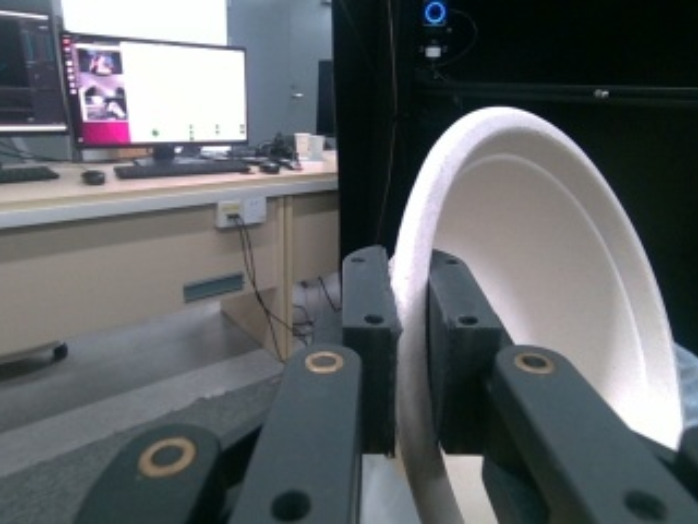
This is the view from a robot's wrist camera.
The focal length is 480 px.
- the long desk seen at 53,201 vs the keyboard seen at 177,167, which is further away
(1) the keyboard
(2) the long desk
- 1
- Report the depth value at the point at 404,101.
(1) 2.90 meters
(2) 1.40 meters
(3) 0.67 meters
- 2
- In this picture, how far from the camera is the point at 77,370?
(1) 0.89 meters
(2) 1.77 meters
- 2
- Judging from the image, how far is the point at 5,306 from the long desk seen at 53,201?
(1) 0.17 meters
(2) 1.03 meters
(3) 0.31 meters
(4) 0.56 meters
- 3
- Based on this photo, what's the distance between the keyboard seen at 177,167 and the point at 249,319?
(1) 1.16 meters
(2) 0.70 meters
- 2
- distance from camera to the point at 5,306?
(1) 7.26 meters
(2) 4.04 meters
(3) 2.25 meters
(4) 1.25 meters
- 4
